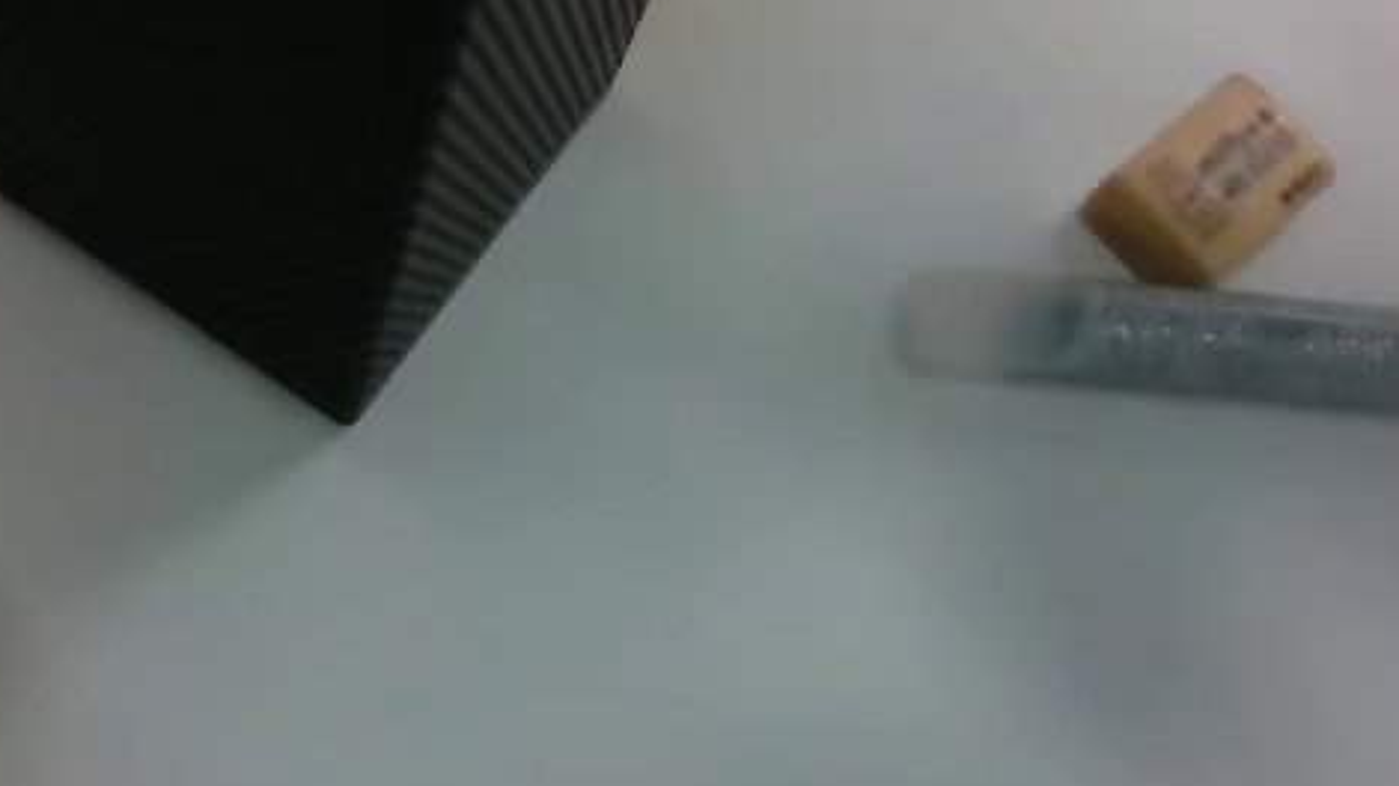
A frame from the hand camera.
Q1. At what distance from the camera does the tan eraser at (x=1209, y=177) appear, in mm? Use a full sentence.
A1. From the viewpoint of this photo, the tan eraser at (x=1209, y=177) is 279 millimeters away.

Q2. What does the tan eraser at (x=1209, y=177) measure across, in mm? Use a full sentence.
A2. A gripper closing on the tan eraser at (x=1209, y=177) needs an opening of about 23 millimeters.

